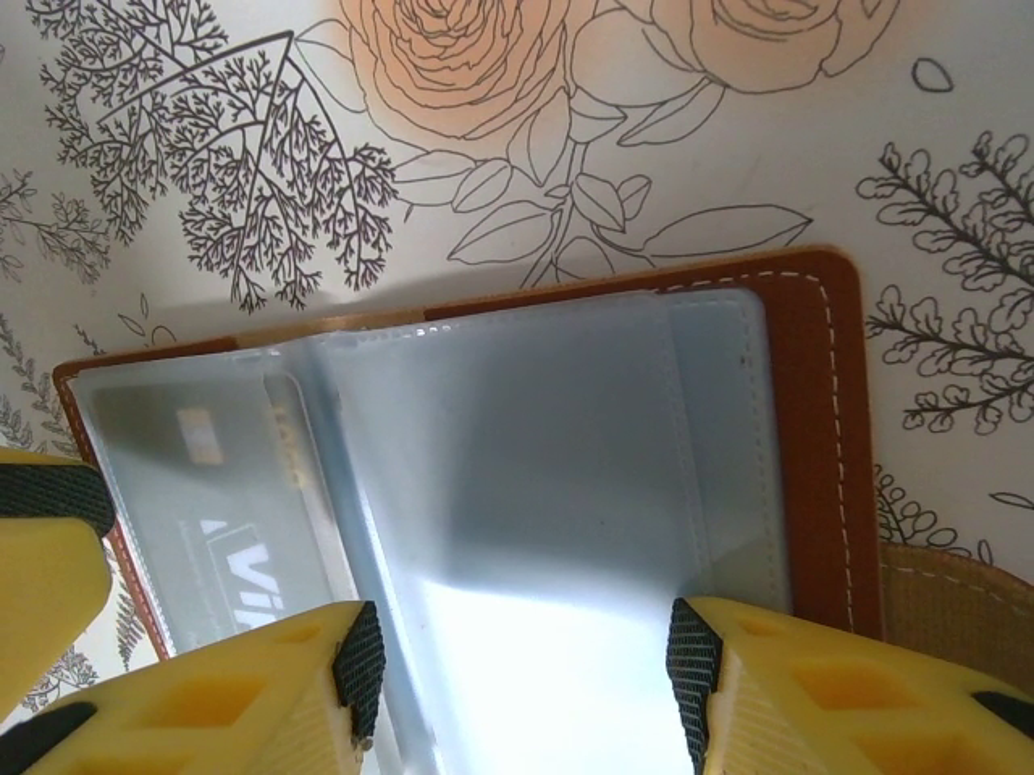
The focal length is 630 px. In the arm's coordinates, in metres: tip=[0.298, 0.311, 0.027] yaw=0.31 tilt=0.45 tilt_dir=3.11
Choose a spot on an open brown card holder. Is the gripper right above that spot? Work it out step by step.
Open brown card holder: at (832, 420)
Going straight down, the gripper lands at: (548, 598)
Gap right in the picture ≈ 0.037 m
Gap up in the picture ≈ 0.033 m
Picture right, in the arm's axes = (cos(yaw), sin(yaw)) = (cos(0.31), sin(0.31)) = (0.952, 0.305)
Picture up, in the arm's axes = (-sin(yaw), cos(yaw)) = (-0.305, 0.952)
Move = gap right × picture right + gap up × picture up = 0.037 × (0.952, 0.305) + 0.033 × (-0.305, 0.952) = (0.025, 0.043) m
New position = tip + move = (0.298, 0.311) + (0.025, 0.043) = (0.323, 0.354) m
Distance to move = √(0.025² + 0.043²) = 0.050 m
Lined up (within 0.02 m)? 0.050 ≥ 0.02, so no
